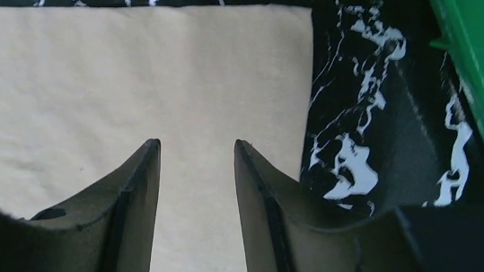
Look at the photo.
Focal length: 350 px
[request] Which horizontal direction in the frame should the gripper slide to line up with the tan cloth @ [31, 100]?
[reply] left
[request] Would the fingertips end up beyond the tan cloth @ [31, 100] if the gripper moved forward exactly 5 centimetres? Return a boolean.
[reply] false
